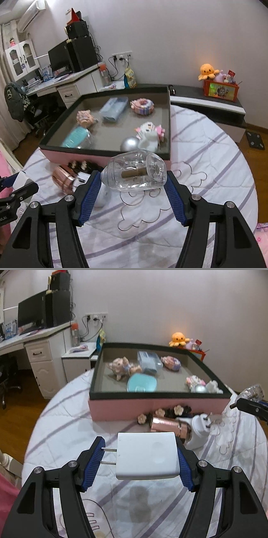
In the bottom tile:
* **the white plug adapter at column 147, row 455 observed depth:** 4 in.
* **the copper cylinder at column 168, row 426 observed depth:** 7 in.
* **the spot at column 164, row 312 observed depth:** 41 in.
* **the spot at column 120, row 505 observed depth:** 5 in.
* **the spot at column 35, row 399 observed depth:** 46 in.
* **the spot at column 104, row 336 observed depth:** 46 in.
